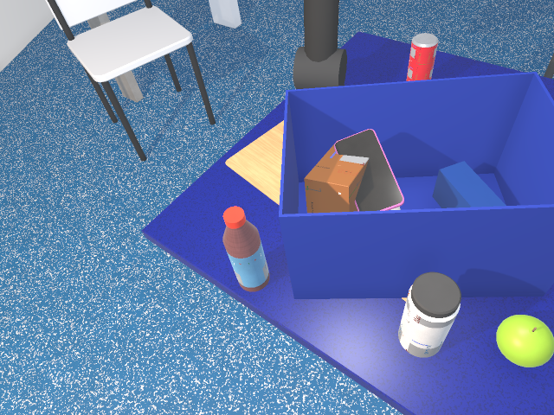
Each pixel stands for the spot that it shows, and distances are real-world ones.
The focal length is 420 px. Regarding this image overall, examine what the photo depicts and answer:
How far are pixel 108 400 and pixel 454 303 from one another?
1.172 meters

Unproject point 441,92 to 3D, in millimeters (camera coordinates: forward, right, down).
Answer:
(660, 259, -183)

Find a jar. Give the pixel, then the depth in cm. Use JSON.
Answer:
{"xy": [428, 314], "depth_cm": 49.7}

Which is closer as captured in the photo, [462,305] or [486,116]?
[462,305]

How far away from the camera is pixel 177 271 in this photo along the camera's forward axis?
1548mm

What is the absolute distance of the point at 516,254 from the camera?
1.809 feet

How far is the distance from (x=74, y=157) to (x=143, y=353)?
113.0 centimetres

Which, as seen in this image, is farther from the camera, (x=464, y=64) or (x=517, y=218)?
(x=464, y=64)

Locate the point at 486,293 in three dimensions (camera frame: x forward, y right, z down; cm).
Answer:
(63.6, 31.9, 13.1)

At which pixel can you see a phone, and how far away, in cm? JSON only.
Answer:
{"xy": [376, 174], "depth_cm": 63.2}

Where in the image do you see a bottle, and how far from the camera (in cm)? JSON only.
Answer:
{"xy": [245, 251], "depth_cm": 60.6}

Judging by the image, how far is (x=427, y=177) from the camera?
2.647ft

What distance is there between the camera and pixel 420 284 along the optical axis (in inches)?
20.27

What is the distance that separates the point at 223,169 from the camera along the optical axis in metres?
0.895

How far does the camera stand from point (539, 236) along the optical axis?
1.699ft

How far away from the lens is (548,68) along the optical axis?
1.477m

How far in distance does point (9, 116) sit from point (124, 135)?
779 mm

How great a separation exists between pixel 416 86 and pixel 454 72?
43.7 centimetres

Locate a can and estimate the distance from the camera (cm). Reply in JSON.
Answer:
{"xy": [421, 57], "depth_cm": 88.3}

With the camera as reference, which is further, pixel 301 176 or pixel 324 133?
pixel 301 176

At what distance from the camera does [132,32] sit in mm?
1800
